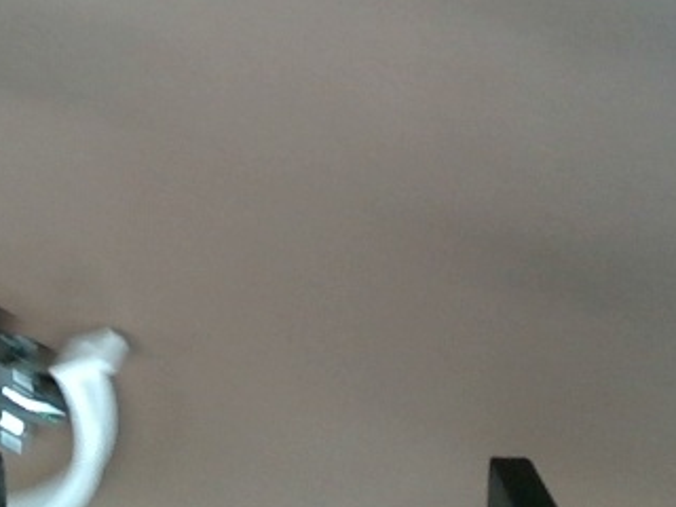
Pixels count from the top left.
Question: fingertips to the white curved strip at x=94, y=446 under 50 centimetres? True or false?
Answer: True.

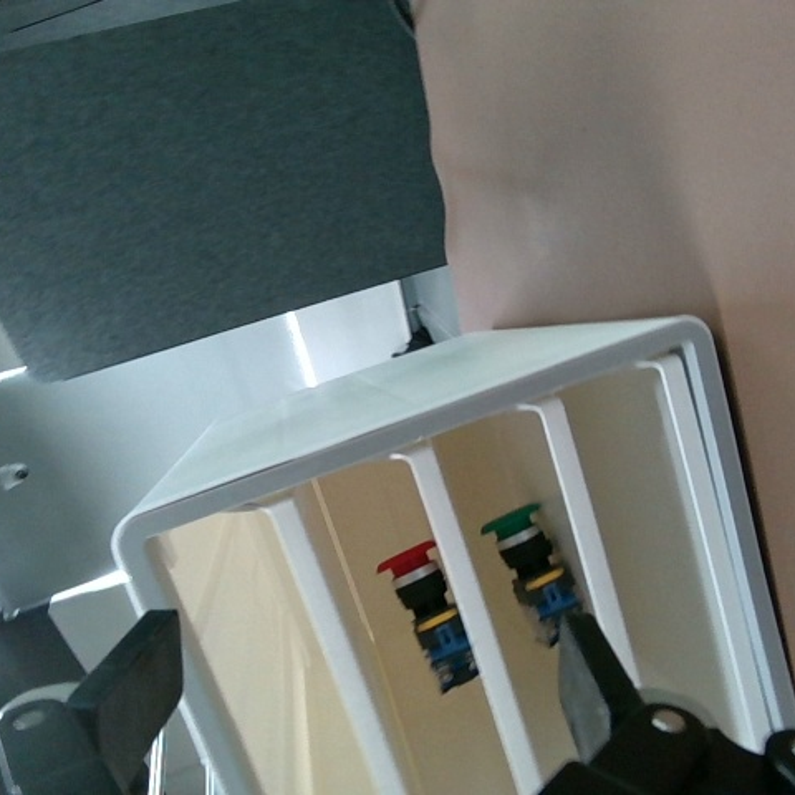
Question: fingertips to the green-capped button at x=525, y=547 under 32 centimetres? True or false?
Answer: True.

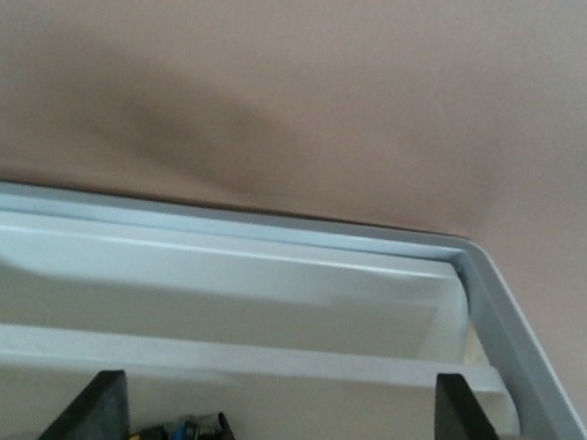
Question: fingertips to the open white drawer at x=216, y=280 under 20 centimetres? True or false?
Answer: True.

